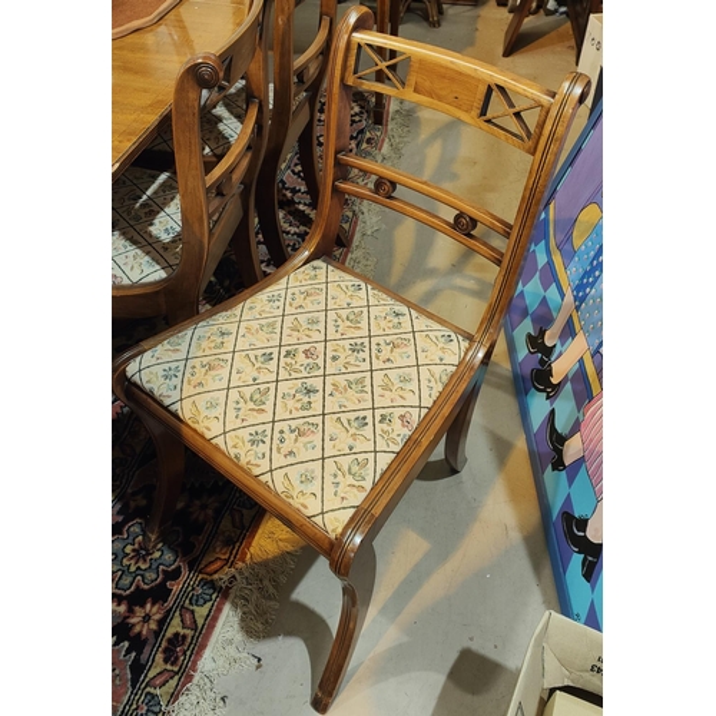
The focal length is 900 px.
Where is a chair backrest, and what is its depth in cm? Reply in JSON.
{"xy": [467, 105], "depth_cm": 124.8}
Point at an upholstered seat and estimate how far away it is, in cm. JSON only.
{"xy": [308, 385], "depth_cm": 131.0}
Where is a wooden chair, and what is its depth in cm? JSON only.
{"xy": [348, 338], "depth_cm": 136.8}
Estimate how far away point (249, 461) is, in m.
1.249
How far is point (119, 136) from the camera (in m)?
1.322
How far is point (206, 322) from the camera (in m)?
1.381
